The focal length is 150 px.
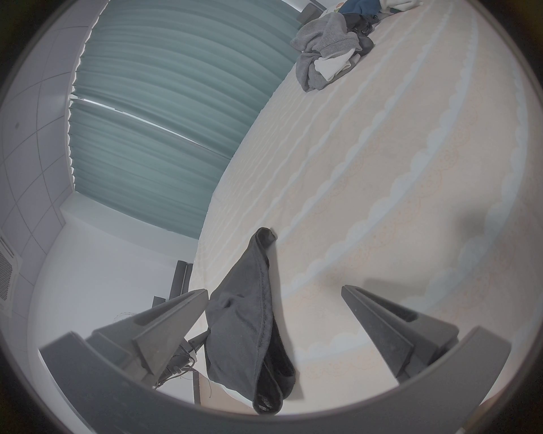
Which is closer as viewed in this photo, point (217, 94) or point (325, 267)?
point (325, 267)

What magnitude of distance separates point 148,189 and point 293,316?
2317 mm

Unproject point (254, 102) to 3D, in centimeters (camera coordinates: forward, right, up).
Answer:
(119.7, -15.9, 111.5)

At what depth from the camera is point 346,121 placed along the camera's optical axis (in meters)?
0.177

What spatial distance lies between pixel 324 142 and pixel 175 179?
1951 mm

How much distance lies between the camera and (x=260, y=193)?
34.5 centimetres

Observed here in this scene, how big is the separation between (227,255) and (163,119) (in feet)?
5.441

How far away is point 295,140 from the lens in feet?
0.948

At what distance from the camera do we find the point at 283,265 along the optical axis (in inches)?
7.48

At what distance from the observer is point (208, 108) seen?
1.169 meters

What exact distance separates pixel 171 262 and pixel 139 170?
1.461m

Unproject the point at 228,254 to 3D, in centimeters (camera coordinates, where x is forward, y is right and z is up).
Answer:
(39.0, -11.7, -10.2)

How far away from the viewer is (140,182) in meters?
1.543

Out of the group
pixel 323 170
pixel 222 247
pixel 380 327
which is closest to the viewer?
pixel 380 327

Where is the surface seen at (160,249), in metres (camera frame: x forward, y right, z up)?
(1.942, -1.729, -0.498)

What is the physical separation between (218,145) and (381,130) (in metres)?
1.644

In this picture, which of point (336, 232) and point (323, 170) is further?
point (323, 170)

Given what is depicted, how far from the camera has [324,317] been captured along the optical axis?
0.379 feet

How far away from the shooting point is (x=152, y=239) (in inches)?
76.20

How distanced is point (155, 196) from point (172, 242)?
2.680 ft

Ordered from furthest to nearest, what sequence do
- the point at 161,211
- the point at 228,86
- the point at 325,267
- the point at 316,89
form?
the point at 161,211
the point at 228,86
the point at 316,89
the point at 325,267

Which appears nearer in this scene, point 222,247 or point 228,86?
point 222,247

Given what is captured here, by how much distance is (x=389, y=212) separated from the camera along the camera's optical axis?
0.334 ft
